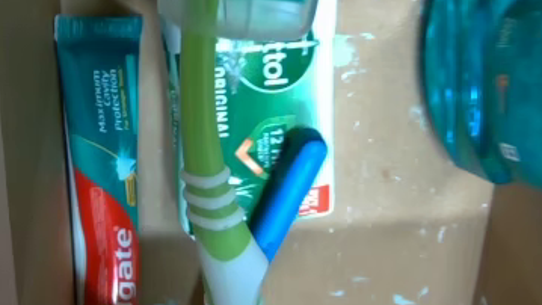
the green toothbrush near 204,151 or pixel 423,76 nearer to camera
green toothbrush near 204,151
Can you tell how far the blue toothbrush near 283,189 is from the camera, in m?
0.160
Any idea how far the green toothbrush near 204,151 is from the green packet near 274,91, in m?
0.084
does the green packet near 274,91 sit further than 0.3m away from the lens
no
